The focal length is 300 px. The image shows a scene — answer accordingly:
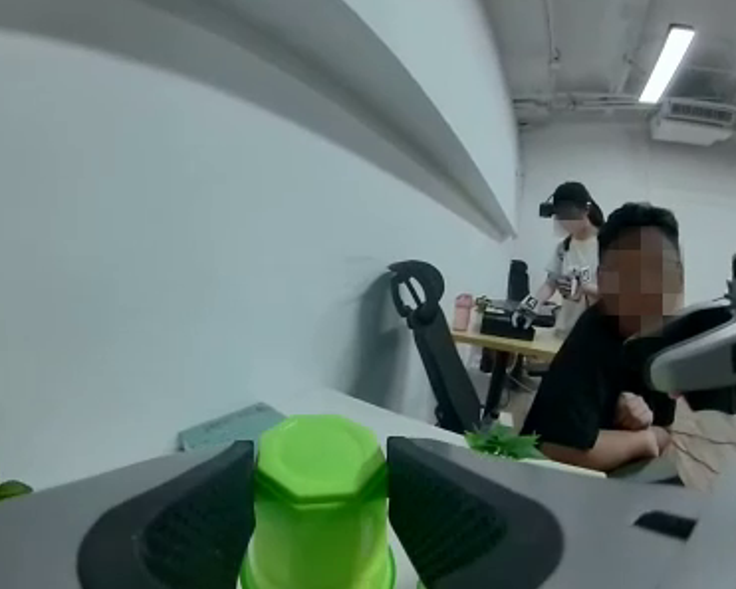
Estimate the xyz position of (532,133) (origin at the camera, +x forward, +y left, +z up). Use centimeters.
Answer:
(382.8, -240.2, 226.6)

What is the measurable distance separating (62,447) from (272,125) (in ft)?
1.934

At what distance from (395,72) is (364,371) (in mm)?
781

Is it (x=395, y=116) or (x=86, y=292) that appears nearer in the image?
(x=86, y=292)

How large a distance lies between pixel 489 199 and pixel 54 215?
2.050m

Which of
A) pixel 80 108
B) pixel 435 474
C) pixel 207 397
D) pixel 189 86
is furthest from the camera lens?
pixel 207 397

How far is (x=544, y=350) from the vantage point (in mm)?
1237

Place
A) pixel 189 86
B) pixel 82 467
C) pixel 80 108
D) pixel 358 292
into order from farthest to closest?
pixel 358 292
pixel 189 86
pixel 82 467
pixel 80 108

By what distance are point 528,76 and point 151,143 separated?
388.5 cm

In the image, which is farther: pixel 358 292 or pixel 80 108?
pixel 358 292

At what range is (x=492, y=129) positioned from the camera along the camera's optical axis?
1.727 m

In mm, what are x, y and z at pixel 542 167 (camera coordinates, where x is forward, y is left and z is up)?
(3823, -2472, 1750)

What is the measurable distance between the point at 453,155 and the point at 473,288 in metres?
1.285

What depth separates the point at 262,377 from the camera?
530 millimetres

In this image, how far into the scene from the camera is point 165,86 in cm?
29.9

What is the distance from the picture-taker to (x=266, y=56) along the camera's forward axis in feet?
1.420

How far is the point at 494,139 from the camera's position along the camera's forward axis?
1.823 meters

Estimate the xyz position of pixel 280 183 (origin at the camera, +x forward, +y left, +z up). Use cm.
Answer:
(51.2, 15.5, 20.5)

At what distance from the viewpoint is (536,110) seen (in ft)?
11.199

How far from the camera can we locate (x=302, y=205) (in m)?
0.570

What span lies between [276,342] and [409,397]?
0.901 m

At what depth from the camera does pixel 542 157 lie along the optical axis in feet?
12.488

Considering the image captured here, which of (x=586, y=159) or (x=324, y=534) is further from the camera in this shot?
(x=586, y=159)
